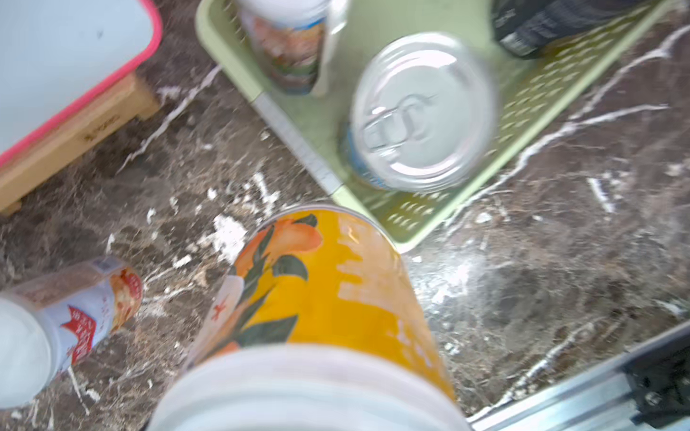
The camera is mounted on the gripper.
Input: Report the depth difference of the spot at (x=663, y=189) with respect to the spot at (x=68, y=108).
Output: 13.0 centimeters behind.
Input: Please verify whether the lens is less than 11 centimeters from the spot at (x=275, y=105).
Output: No
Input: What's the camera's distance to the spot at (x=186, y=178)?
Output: 28.5 centimeters from the camera.
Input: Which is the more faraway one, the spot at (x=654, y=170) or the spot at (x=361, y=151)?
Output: The spot at (x=654, y=170) is further.
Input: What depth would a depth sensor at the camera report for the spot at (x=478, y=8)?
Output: The spot at (x=478, y=8) sits about 30.6 centimeters away.
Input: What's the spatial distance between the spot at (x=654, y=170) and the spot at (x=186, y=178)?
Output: I'd say 44.6 centimeters.
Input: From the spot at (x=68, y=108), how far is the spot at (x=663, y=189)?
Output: Straight line: 52.9 centimeters.
